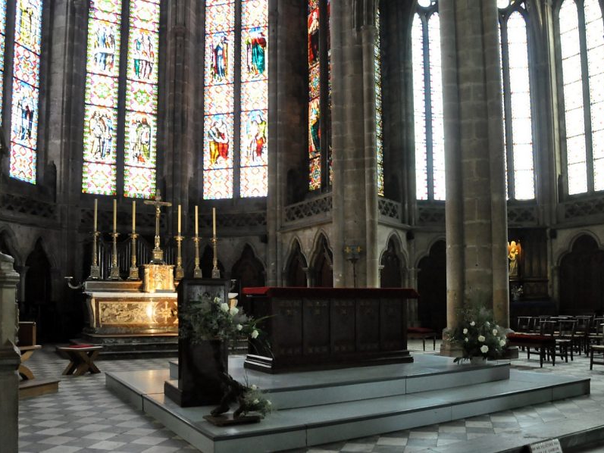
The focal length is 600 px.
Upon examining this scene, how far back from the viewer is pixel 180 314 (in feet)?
21.5

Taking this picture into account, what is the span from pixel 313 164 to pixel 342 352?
12846mm

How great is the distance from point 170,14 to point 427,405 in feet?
61.8

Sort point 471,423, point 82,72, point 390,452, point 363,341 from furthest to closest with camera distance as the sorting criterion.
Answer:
point 82,72 → point 363,341 → point 471,423 → point 390,452

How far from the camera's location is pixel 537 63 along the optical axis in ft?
70.6

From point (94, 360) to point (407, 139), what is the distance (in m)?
13.6

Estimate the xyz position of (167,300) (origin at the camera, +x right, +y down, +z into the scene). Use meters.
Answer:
(-3.33, 1.83, 14.90)

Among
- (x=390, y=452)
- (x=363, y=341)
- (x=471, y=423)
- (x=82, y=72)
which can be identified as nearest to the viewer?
(x=390, y=452)

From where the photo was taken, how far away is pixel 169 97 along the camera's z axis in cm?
2126

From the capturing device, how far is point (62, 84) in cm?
1936

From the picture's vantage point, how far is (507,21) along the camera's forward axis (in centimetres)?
2247

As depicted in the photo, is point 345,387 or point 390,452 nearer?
point 390,452

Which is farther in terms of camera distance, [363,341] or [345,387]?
[363,341]

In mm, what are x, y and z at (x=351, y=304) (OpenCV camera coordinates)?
(729, 1149, 8832)

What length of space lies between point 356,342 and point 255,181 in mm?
13468

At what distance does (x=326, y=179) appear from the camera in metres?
20.0

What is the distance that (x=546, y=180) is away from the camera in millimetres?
20985

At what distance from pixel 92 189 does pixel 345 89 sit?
9.12m

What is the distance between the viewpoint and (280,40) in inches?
832

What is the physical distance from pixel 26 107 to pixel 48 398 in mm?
13373

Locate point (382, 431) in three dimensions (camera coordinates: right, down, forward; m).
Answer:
(0.81, 2.08, 6.04)

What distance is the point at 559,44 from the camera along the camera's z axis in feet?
69.9

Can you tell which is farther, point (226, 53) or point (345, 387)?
point (226, 53)
